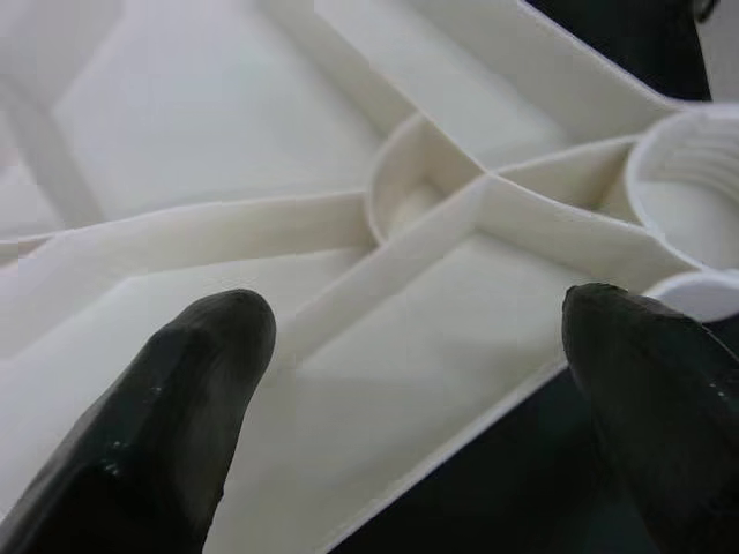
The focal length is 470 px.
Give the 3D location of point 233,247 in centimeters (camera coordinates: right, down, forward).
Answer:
(-4.3, -0.9, 14.4)

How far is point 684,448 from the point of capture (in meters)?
0.061

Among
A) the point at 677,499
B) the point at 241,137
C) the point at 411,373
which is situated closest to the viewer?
the point at 677,499

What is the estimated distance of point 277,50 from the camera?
0.185 metres

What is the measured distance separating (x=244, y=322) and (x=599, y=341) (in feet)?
0.208

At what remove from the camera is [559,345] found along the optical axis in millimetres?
118

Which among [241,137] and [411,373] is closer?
[411,373]

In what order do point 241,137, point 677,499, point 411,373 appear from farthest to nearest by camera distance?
1. point 241,137
2. point 411,373
3. point 677,499

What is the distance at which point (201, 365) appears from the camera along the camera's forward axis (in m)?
0.067

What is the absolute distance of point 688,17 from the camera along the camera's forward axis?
0.555ft

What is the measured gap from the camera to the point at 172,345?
6.9 cm

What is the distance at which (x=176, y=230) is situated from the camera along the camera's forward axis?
140 mm

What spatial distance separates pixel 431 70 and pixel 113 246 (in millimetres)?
124

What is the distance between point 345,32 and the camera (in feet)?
0.565

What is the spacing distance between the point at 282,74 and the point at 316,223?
75 mm

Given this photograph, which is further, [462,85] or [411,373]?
[462,85]

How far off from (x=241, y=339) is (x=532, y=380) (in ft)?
0.211

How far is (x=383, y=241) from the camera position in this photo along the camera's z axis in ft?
0.448

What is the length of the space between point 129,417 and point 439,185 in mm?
113

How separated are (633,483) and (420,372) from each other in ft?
0.193

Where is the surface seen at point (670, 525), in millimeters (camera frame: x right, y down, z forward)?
(39, 33, 62)

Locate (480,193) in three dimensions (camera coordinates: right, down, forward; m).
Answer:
(0.029, -0.023, 0.128)

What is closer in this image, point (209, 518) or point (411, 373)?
point (209, 518)
